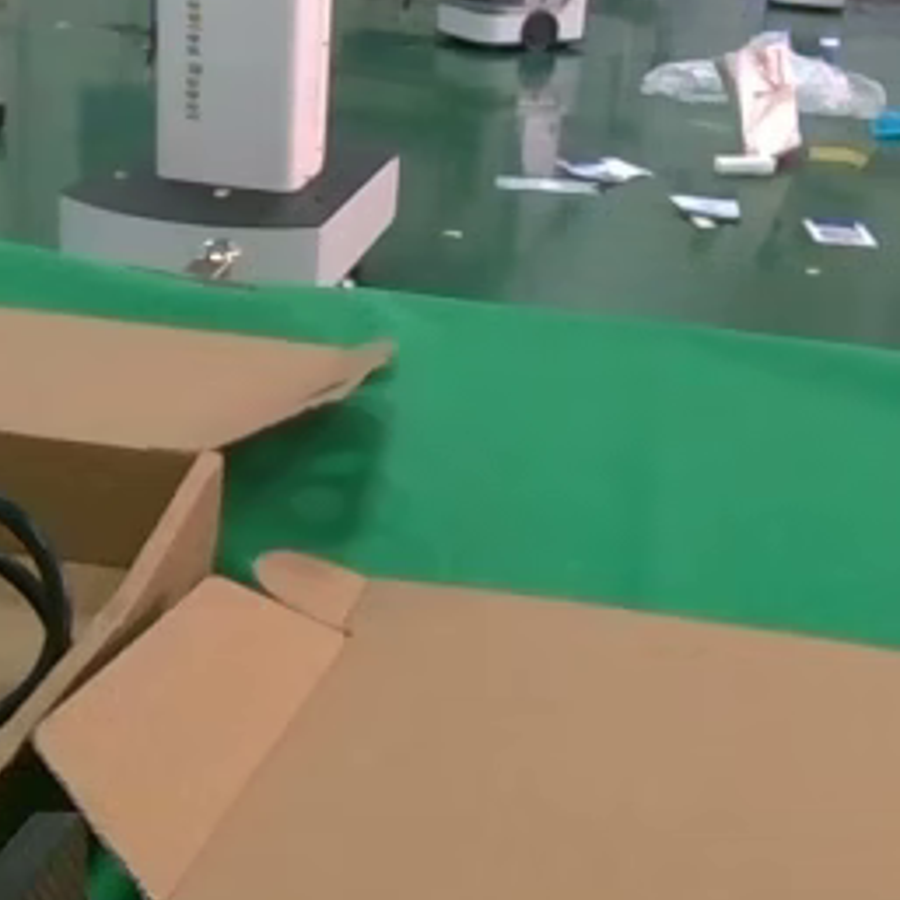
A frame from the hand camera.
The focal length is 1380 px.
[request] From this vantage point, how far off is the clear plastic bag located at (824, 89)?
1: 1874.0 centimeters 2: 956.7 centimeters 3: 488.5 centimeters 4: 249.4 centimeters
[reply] 3
